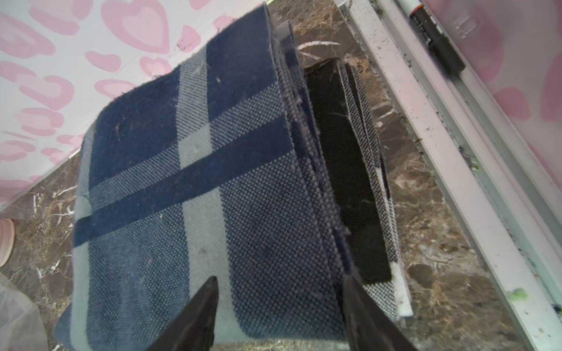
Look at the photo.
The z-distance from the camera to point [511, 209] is 15.3 cm.
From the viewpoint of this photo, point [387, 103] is 18.0 cm away.
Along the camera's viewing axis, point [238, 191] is 11.6 cm out.
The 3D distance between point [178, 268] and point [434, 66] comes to 27.1 cm.
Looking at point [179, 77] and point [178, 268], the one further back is point [179, 77].
